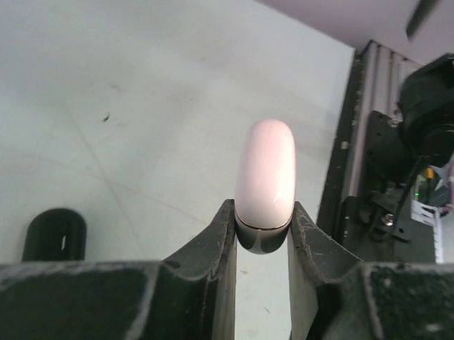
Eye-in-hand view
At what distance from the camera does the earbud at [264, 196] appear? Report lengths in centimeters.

Estimated at 10.9 centimeters.

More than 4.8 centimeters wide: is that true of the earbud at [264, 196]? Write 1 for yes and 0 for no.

0

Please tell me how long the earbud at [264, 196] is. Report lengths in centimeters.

It comes to about 5.4 centimeters.

